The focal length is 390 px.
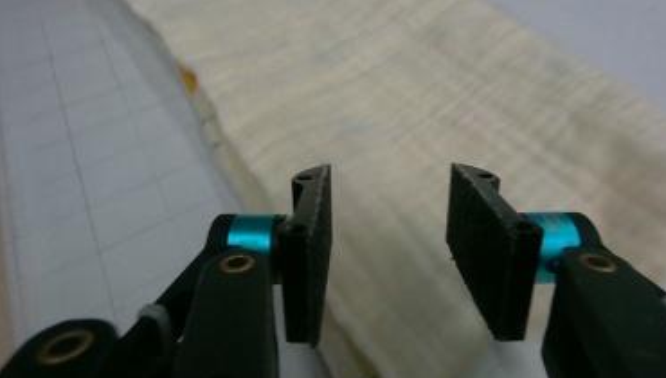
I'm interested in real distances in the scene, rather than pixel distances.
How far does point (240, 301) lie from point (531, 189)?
11.5 centimetres

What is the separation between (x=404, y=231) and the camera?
130 mm

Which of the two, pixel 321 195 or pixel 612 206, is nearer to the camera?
pixel 321 195

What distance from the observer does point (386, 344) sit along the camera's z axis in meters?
0.11

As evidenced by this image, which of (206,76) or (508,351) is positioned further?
(206,76)

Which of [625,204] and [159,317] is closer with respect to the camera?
[159,317]

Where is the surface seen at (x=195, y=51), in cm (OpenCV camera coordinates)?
(-6.5, -6.5, 18.7)

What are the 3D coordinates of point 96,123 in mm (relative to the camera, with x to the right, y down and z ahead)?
(-99, -27, 166)

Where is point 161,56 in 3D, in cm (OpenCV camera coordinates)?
(-8.4, -6.5, 19.3)

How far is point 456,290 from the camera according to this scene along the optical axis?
11.8 centimetres

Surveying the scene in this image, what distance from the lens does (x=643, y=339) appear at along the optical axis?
0.157ft

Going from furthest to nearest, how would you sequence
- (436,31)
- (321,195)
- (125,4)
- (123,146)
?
(125,4), (436,31), (123,146), (321,195)

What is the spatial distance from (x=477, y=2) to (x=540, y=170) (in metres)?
0.11

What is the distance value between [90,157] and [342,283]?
0.11 meters

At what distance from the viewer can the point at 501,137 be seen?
15.1 centimetres

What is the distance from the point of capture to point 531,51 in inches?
7.05

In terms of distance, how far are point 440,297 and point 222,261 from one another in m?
0.07

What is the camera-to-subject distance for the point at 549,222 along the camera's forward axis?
0.07m

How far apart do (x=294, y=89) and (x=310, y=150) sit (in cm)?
3.5

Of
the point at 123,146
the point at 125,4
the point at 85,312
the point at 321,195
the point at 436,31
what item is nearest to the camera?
the point at 321,195

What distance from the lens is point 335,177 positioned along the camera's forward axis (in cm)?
14.4

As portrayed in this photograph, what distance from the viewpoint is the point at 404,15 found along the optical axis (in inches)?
7.78

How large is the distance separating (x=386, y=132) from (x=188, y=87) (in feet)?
0.30
